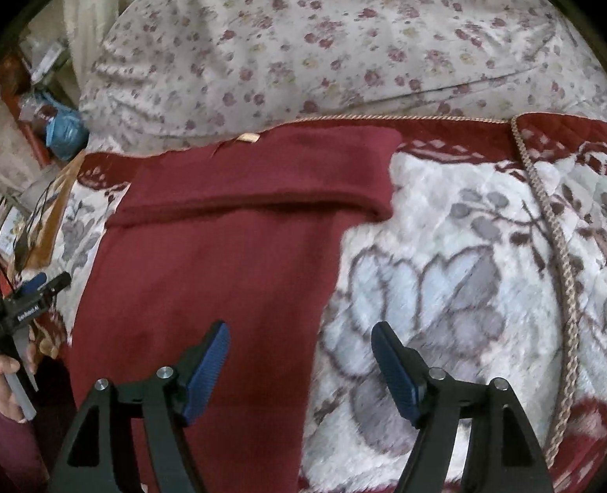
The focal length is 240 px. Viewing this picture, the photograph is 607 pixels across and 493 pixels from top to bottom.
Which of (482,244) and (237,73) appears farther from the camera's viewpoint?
(237,73)

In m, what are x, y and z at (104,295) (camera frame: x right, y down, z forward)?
(-0.238, 0.055, 0.210)

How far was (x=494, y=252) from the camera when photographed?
0.467ft

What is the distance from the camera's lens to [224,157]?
282 millimetres

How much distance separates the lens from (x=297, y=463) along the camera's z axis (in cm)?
10.0

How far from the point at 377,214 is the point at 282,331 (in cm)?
11.0

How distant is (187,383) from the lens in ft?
0.210

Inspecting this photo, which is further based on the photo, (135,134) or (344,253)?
(135,134)

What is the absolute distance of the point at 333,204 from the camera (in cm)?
18.3

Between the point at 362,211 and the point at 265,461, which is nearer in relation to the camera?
the point at 265,461

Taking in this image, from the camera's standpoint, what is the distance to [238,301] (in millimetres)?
163

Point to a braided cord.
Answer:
(555, 241)

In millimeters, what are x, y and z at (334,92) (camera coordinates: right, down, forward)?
(50, -247, 325)

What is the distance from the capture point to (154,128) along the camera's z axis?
0.452 meters

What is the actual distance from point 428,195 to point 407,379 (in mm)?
180

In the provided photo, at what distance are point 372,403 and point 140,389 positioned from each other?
12.1cm

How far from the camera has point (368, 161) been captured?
19.3cm

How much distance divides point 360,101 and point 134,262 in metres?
0.384
